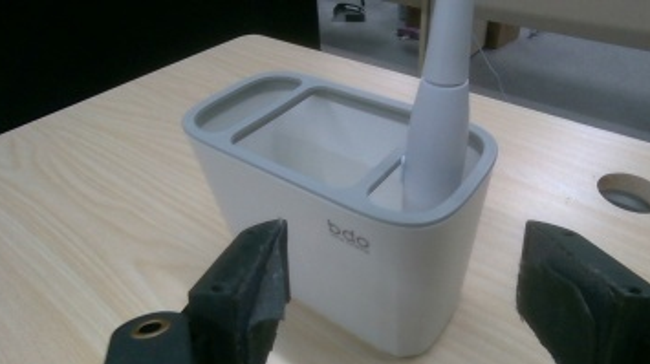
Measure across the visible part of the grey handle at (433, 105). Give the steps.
True size: about 1.9 cm
Edges: (414, 103), (468, 109)
Apparent size = sqrt((468 - 414)^2 + (109 - 103)^2) = 54 px
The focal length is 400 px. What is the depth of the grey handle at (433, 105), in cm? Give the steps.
Distance from the camera = focal length * true size / apparent size = 400 * 1.9 / 54 = 14.1 cm
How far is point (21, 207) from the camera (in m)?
0.326
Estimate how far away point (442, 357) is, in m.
0.224
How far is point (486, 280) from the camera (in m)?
0.260
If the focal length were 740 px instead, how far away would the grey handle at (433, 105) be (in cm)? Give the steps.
Distance from the camera = focal length * true size / apparent size = 740 * 1.9 / 54 = 26.0 cm
